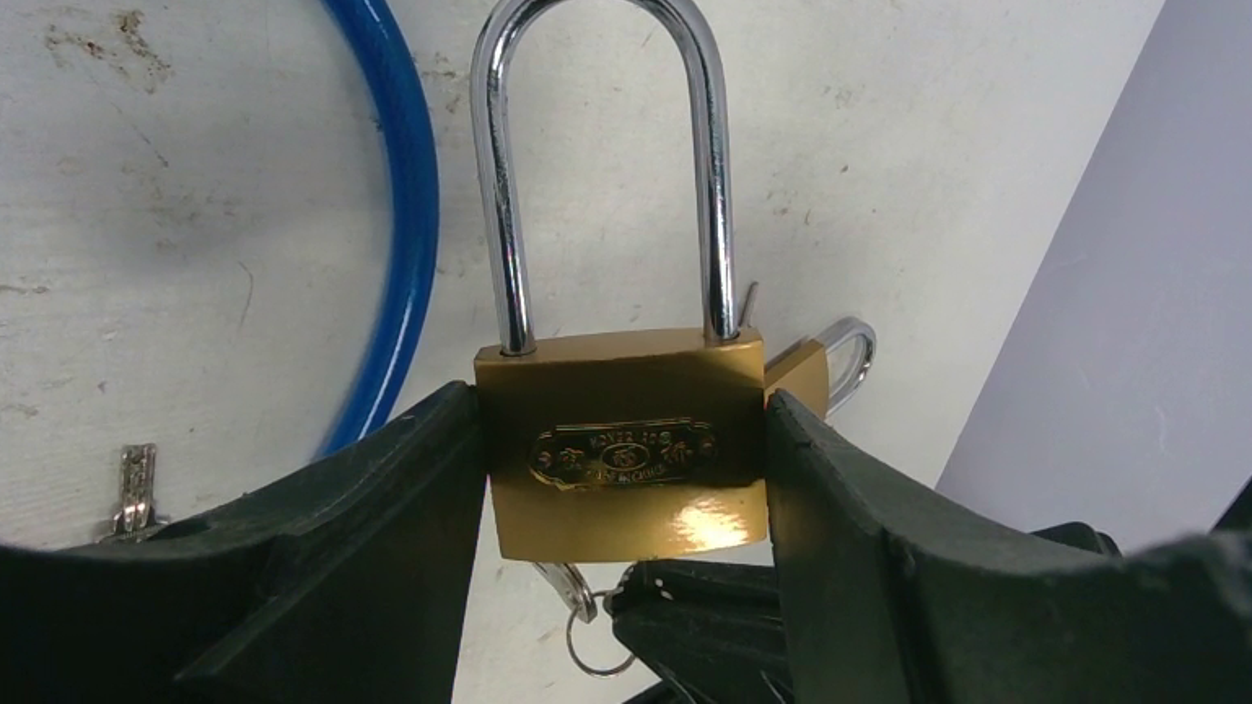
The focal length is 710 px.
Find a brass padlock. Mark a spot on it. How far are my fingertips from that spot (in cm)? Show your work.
Where the fingertips would meet: at (621, 401), depth ≈ 14.9 cm
Brass padlock: at (622, 414), depth ≈ 13.7 cm
Ahead = object depth - fingertip depth = 13.7 - 14.9 = -1.2 cm
Right of the fingertips ≈ 0.1 cm
Down from the fingertips ≈ 0.1 cm
Total distance = √(ahead² + right² + down²) = √((-1.2)² + 0.1² + 0.1²) = 1.2 cm
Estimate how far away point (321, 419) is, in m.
0.21
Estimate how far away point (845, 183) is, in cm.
33.2
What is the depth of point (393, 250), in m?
0.20
